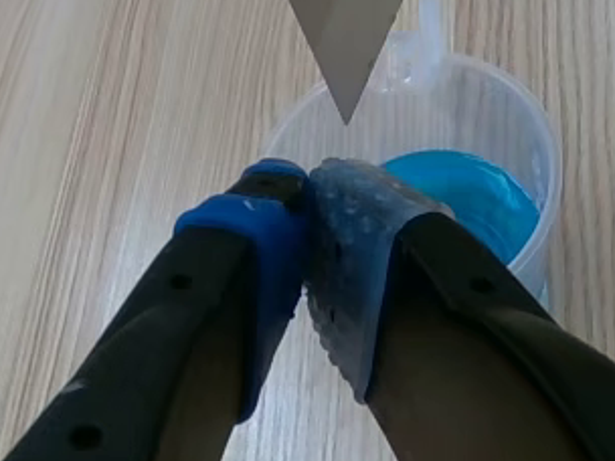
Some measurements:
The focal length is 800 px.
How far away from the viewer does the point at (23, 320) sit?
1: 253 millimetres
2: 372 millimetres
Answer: 2
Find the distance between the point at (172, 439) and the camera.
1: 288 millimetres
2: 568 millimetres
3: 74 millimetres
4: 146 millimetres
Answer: 3
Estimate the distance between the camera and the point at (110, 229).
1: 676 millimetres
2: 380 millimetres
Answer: 2
